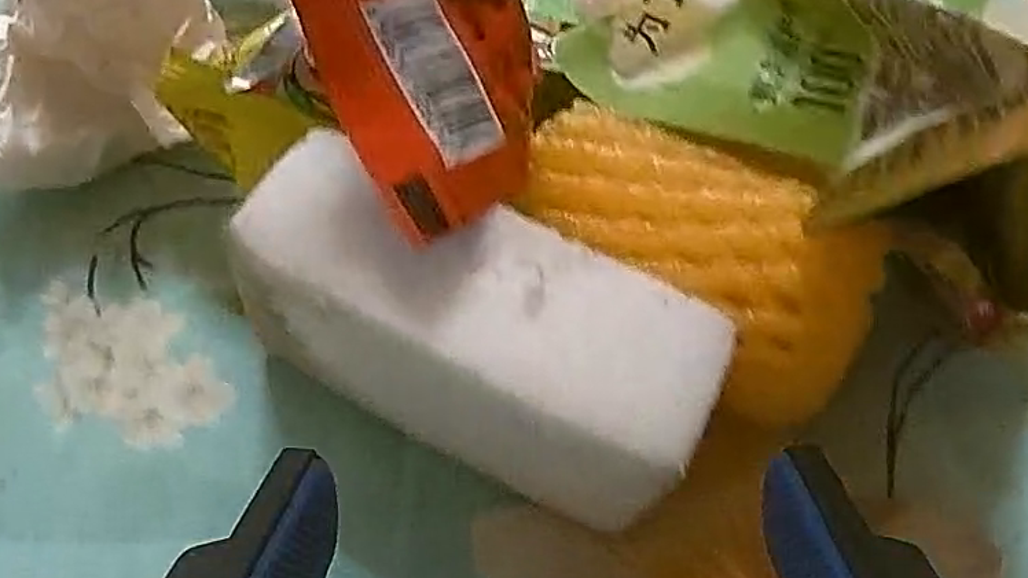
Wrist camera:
> Find a white foam block and give the pixel. (Use none if it's out of view.)
(489,330)
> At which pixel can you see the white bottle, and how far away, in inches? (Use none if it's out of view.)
none
